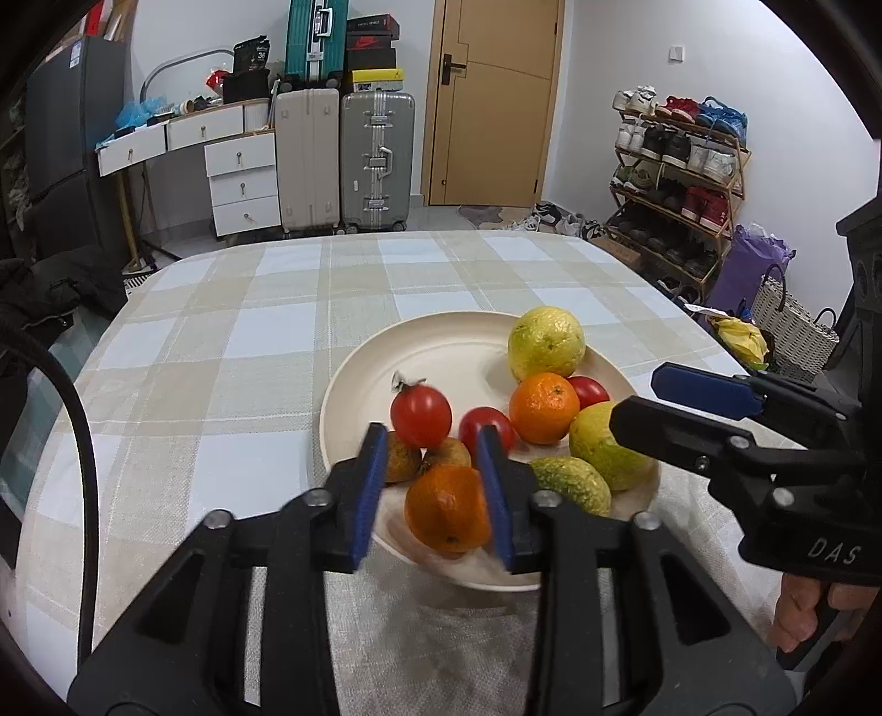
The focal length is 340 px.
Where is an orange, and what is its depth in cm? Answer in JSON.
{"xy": [543, 406], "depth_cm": 21.1}
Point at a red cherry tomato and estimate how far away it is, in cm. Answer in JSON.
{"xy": [467, 433], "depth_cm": 20.4}
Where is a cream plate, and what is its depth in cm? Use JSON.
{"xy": [461, 349], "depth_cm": 30.3}
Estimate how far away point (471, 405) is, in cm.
25.7
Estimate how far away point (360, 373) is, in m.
0.25
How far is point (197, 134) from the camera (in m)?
1.27
